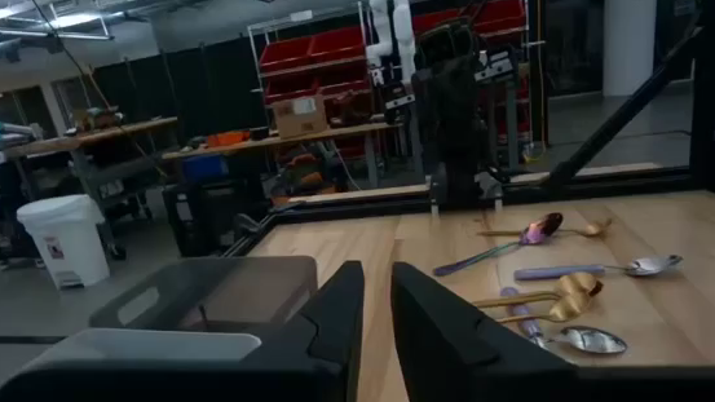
what depth is point (256, 185) at
Answer in a sentence.
Along the camera's viewing axis, point (256, 185) is 3.3 m out.
Of point (153, 185) and point (304, 277), which one is farther from the camera? Answer in a sentence.
For point (304, 277) versus point (153, 185), the deeper object is point (153, 185).
Find the distance between point (172, 251) and the camera. Answer in a sentence.
Measured from the camera, point (172, 251) is 3.5 m away.
How far back from the lens is point (464, 149)? Answer in a sentence.
Point (464, 149) has a depth from the camera of 0.7 m.
What's the depth to point (129, 4)? Answer in a sentence.
The camera sees point (129, 4) at a depth of 4.7 m.
